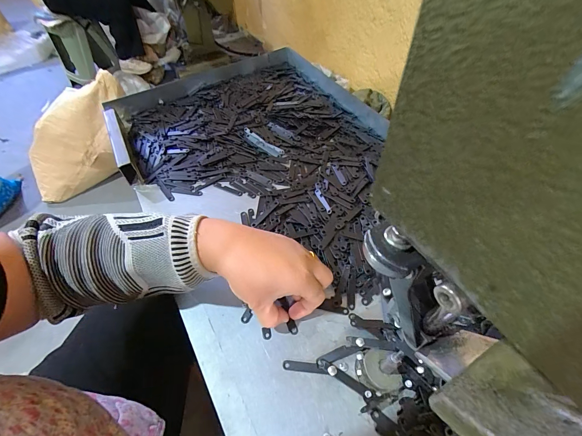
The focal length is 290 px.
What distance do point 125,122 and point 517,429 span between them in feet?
2.137

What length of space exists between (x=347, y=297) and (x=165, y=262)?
19.5cm

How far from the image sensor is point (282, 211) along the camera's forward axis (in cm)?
40.2

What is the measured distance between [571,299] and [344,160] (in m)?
0.418

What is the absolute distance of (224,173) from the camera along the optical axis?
0.459 metres

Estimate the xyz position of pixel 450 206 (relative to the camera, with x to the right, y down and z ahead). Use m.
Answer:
(0.042, -0.003, 0.077)

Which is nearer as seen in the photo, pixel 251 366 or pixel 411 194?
pixel 411 194

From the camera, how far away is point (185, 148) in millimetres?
491

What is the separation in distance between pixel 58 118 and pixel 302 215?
4.990 feet

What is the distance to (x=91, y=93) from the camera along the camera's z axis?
135.7 cm

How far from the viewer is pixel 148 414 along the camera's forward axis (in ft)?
1.208

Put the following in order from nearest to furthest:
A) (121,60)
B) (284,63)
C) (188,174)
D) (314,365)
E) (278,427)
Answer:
(278,427) → (314,365) → (188,174) → (284,63) → (121,60)

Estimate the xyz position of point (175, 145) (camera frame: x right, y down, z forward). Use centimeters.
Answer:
(-19.6, -12.4, 50.0)

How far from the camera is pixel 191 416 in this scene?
51.3cm

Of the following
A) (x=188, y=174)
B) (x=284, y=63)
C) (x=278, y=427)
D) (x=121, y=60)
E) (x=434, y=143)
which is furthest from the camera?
(x=121, y=60)

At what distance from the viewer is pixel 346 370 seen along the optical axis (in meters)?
0.288

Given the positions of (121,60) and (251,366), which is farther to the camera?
(121,60)

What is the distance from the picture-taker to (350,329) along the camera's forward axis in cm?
31.1

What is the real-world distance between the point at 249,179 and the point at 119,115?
30.0cm

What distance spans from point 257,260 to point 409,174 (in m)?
0.197

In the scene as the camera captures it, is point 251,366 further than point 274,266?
Yes

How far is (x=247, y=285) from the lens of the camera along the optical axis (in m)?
0.266

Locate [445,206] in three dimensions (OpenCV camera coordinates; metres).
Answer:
(0.041, -0.003, 0.078)
